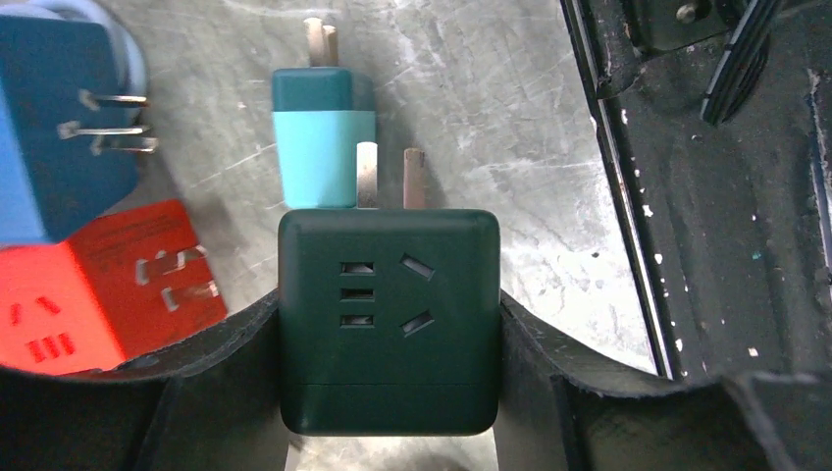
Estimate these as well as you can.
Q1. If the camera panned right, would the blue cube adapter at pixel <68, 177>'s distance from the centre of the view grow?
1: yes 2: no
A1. 1

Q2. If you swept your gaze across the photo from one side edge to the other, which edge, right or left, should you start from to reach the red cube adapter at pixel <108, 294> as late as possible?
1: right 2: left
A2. 1

